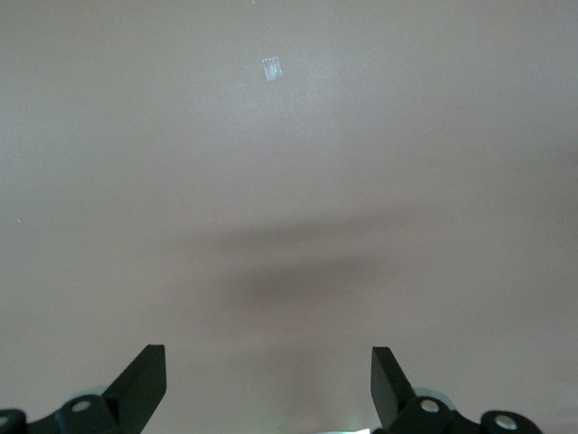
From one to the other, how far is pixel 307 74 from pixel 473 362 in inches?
22.04

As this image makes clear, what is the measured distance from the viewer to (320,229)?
564 mm

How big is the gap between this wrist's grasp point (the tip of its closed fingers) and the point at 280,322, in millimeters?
451

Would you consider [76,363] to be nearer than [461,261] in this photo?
No

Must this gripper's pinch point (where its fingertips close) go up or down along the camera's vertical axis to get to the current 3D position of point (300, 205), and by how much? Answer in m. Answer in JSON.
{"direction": "up", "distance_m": 0.086}

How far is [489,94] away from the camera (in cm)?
51.3

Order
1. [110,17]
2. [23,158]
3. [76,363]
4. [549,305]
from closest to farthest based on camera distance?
[110,17]
[23,158]
[549,305]
[76,363]

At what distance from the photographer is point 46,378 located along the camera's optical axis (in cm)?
63.4

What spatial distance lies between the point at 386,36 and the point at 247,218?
33.7cm

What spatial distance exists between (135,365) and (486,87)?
572mm

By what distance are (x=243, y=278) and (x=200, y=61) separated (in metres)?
0.341

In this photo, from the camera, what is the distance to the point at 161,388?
0.146 meters

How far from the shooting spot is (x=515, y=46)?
49.8cm

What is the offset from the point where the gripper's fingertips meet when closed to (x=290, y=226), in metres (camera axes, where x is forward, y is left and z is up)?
(0.399, -0.008, 0.053)

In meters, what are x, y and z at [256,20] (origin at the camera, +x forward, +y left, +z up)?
(0.494, 0.050, 0.285)

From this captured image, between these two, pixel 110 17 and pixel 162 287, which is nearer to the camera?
pixel 110 17

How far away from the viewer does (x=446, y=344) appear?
60.5 centimetres

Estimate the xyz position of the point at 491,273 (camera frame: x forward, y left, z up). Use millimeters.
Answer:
(576, -332, -87)

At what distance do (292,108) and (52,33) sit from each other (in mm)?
361

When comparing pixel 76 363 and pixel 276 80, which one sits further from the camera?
pixel 76 363

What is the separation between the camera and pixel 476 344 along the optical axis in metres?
0.605

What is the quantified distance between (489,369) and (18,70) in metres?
0.904

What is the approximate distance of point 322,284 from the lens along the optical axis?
585 mm

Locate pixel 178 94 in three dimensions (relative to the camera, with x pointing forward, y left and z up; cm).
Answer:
(51.9, 16.9, 18.8)

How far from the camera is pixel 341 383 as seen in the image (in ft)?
2.056

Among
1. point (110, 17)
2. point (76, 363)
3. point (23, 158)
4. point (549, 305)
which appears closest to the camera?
point (110, 17)

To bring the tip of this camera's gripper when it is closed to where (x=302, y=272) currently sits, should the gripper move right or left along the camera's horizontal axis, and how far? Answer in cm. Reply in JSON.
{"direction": "right", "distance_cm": 2.7}
